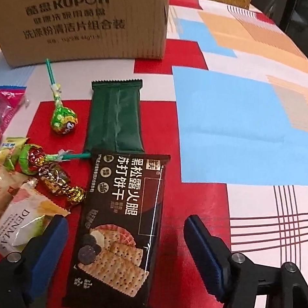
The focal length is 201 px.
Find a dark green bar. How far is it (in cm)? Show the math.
Location: (115, 115)
Endpoints: (89, 118), (139, 117)
Size in the image = √((139 − 89)² + (118 − 117)²) = 50 px
Physical size ≈ 4.7 cm
Depth = focal length × physical size / size in the image = 201 × 4.7 / 50 = 18.9 cm
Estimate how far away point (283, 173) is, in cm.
15.3
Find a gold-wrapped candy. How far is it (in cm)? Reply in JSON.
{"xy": [58, 183], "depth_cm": 14.4}
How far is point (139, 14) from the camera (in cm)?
17.5
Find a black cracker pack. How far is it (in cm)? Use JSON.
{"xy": [123, 225], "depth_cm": 12.6}
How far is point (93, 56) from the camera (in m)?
0.236
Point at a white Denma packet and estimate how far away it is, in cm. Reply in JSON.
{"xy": [23, 221], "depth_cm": 12.1}
